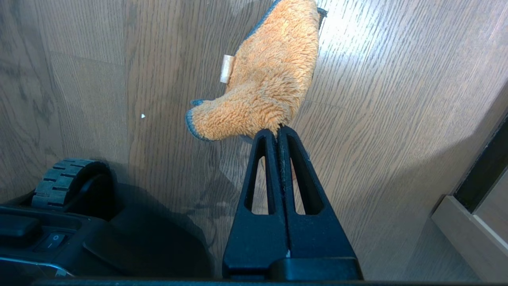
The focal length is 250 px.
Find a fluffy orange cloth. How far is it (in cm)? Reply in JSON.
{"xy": [258, 105], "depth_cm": 14.2}
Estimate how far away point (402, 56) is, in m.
0.39
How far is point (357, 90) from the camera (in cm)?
41.8
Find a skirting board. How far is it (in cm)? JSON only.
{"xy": [482, 247], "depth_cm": 38.4}
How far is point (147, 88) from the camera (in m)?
0.44
